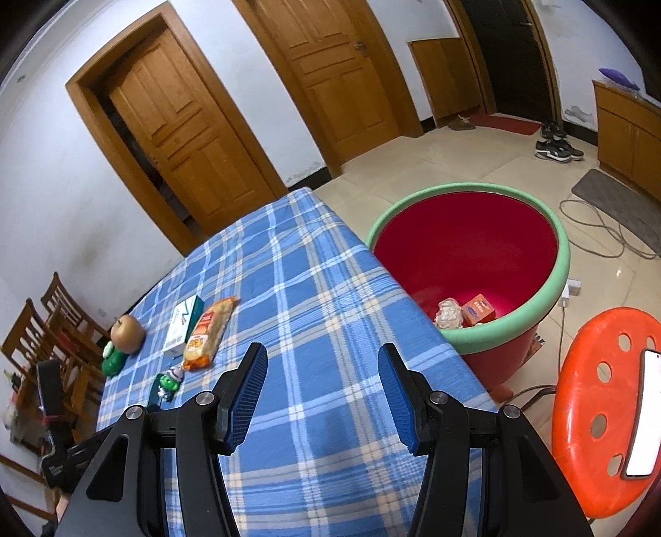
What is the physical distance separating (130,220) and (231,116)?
1075 mm

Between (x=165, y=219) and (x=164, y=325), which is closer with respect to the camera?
(x=164, y=325)

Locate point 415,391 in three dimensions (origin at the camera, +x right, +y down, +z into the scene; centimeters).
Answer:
(3.2, 3.8, 8.0)

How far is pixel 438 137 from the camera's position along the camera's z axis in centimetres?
174.2

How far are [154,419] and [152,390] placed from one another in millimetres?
251

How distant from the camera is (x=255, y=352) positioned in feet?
0.34

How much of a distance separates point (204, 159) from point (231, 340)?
201.3cm

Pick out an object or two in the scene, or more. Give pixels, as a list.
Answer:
- orange stool [607,413]

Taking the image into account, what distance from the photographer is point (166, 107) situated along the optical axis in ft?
4.48

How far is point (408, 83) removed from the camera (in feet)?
5.22

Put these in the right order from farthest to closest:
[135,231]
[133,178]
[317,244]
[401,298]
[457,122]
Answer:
[457,122] > [135,231] > [133,178] > [317,244] > [401,298]

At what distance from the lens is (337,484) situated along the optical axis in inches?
5.02

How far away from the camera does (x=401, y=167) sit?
1.60 m

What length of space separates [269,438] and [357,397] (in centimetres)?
7.8

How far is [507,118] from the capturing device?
62.38 inches

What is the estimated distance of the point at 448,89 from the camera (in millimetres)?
1661

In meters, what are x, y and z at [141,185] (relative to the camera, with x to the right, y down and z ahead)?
(-1.349, -0.716, 1.418)

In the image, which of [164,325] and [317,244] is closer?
[317,244]
